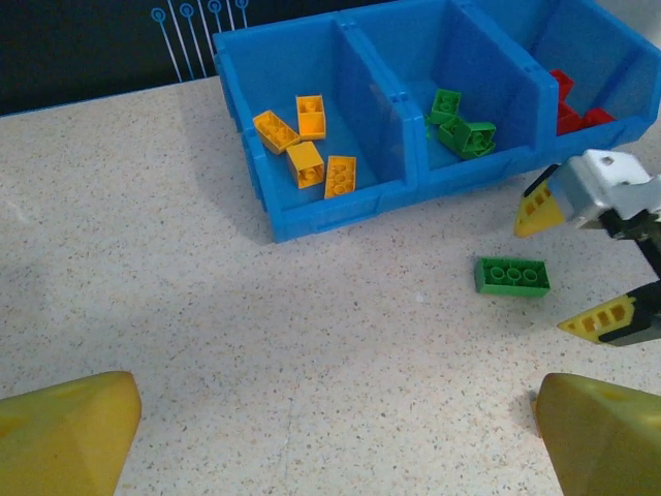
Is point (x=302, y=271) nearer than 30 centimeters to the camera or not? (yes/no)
no

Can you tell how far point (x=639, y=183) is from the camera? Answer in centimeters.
24.0 centimeters

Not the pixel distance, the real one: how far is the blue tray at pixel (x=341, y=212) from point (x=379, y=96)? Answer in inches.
4.9 inches

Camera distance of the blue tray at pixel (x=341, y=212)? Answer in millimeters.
398 millimeters

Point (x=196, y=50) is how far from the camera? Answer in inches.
22.6 inches

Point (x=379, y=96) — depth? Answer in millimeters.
407 millimeters

